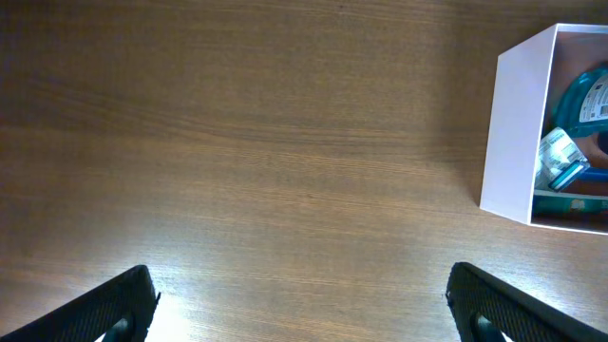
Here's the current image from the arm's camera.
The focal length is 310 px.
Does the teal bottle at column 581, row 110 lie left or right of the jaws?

Right, as far as I can tell.

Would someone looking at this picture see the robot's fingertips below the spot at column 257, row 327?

No.

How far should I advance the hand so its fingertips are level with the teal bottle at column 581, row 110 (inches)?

I'd say 10.2 inches.

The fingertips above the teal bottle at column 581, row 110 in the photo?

No.

